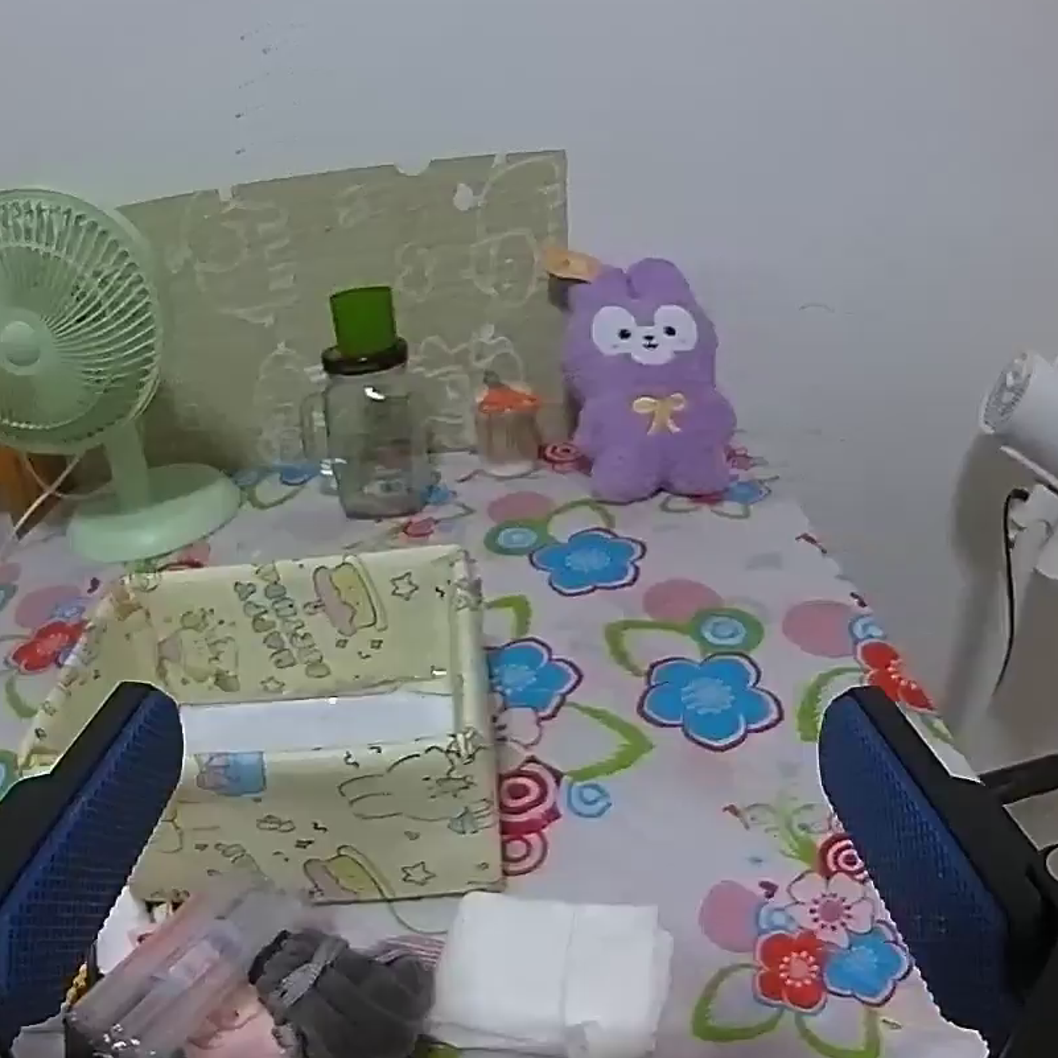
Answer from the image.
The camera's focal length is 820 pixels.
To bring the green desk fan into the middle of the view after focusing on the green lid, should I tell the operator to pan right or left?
Left
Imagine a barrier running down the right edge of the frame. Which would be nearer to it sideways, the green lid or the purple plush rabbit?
The purple plush rabbit
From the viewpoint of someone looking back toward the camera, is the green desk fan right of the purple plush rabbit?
Yes
